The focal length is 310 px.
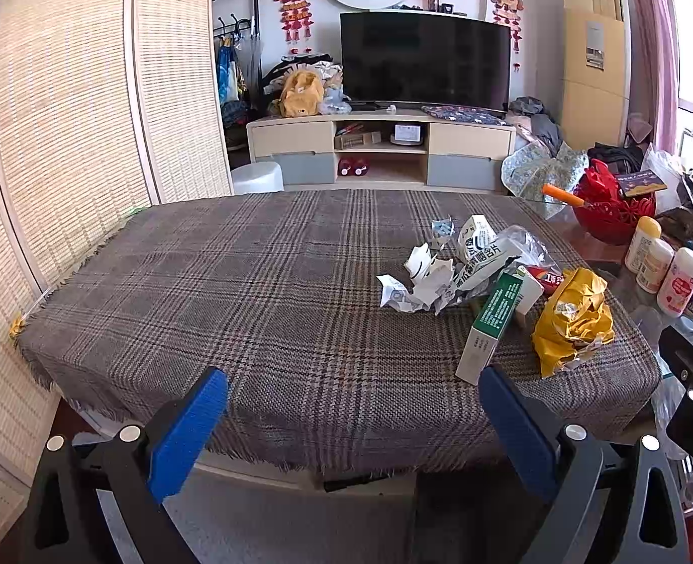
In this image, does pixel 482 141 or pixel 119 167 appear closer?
pixel 119 167

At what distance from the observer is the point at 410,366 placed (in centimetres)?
28.2

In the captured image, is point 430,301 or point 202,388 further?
point 430,301

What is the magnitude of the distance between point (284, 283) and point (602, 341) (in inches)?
14.70

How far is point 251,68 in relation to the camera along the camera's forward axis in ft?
5.40

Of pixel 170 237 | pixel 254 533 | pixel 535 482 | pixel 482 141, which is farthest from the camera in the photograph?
pixel 482 141

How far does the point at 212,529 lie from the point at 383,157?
1.87 m

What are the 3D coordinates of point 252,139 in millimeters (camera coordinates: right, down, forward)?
(-534, -795, 1553)

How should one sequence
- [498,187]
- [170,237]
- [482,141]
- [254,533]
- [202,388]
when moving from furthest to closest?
[498,187], [482,141], [170,237], [254,533], [202,388]

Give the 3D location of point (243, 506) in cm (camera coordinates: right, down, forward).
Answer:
(-20.0, 42.7, 45.4)

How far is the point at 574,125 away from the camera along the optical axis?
1340 mm

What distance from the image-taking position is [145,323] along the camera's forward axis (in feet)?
1.11

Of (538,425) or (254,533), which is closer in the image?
(538,425)

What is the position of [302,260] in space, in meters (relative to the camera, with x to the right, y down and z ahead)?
(-0.062, -0.031, 0.439)

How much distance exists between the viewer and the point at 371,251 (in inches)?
17.85

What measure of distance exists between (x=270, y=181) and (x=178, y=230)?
92.4 centimetres

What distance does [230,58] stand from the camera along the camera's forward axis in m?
1.59

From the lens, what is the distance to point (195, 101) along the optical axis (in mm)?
934

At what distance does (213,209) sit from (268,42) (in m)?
1.79

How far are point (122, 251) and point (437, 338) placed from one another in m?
0.60

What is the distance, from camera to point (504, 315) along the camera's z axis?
0.772 feet

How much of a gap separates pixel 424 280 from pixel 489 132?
145.4cm

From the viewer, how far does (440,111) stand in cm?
150.5
